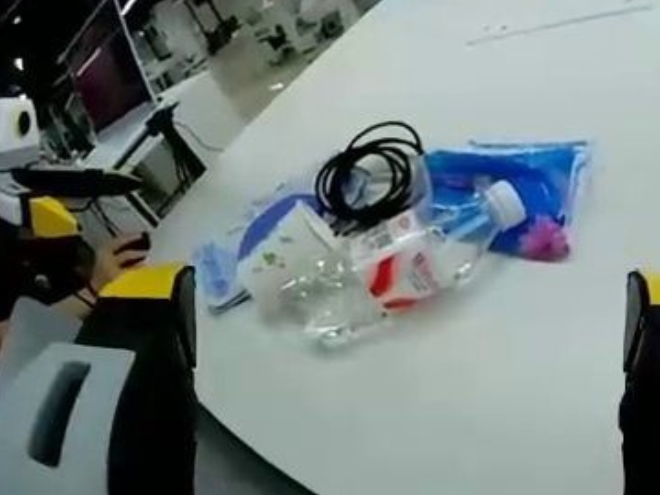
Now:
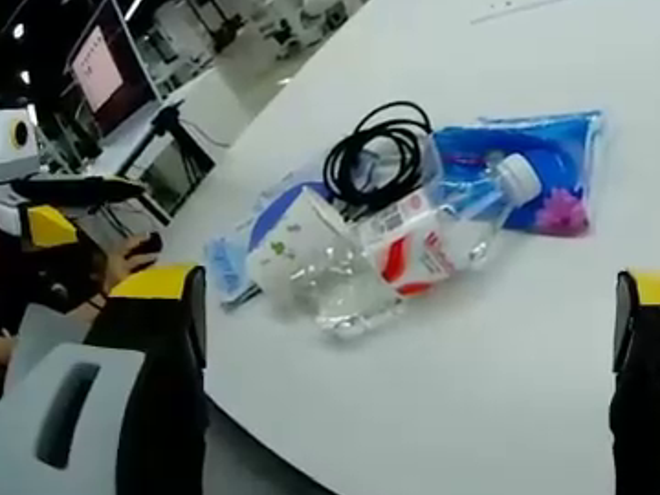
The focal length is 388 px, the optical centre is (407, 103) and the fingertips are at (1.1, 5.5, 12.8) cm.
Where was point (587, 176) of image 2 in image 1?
[570, 205]
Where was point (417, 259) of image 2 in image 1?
[404, 277]
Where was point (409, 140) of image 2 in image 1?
[400, 159]
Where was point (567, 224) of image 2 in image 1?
[549, 249]
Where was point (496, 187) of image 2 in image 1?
[483, 211]
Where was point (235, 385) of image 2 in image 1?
[223, 388]
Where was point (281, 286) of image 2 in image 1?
[271, 295]
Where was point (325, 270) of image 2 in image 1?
[315, 282]
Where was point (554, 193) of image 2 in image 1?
[538, 219]
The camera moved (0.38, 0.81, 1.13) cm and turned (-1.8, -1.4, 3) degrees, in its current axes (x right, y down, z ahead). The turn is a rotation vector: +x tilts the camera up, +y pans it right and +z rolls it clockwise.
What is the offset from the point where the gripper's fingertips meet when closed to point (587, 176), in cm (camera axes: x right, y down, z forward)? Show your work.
Match in image 1: (570, 205)
Lens distortion: too large to triangulate
Depth ≈ 22.3 cm
Right of the camera ≈ 11.4 cm
Down from the camera ≈ 4.6 cm
Offset = (right, down, depth) − fingertips = (11.4, 4.6, 22.3) − (1.1, 5.5, 12.8) = (10.3, -0.9, 9.5) cm
Would the fingertips close on that exact spot? no
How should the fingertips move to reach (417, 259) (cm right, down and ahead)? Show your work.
Match in image 1: (404, 277)
Lens distortion: small
With the camera's turn undone = (404, 277) rotated by (1.8, 1.4, -3) degrees = (422, 262)
Shift in x = 422 − 417 = 5 px, too small to triangulate
Depth ≈ 21.5 cm
Right of the camera ≈ 0.6 cm
Down from the camera ≈ 9.2 cm
Offset = (right, down, depth) − fingertips = (0.6, 9.2, 21.5) − (1.1, 5.5, 12.8) = (-0.5, 3.7, 8.7) cm
Would the fingertips close on that exact spot? no
